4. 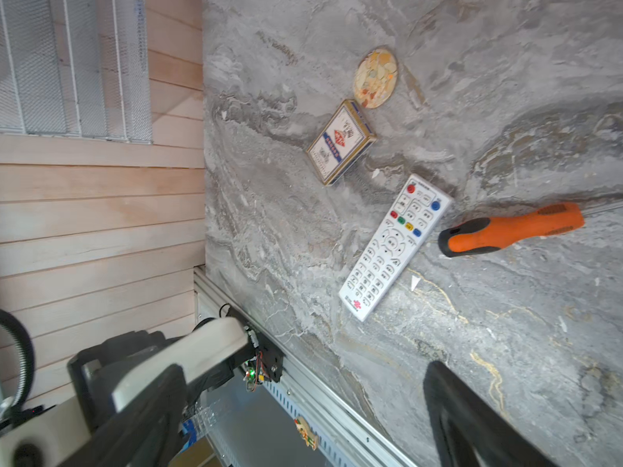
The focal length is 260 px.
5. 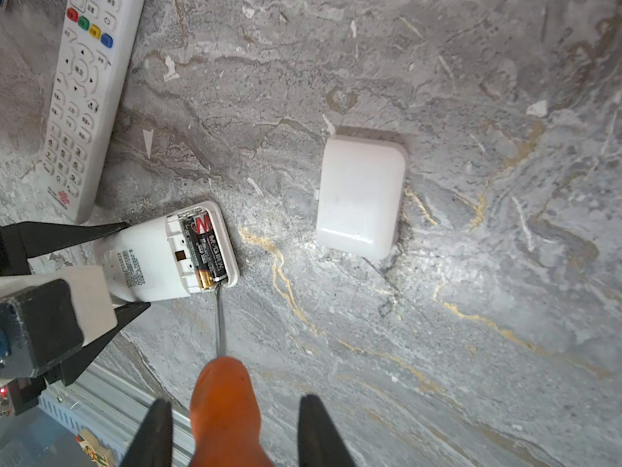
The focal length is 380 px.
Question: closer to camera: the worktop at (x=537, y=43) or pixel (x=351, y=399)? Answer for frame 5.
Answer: The worktop at (x=537, y=43).

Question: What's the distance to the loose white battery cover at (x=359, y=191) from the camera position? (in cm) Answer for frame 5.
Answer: ~18.6 cm.

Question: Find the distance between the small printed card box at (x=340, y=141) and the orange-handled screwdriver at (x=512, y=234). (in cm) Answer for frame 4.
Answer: ~20.6 cm.

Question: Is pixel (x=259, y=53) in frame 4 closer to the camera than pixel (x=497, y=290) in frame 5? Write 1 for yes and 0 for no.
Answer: 0

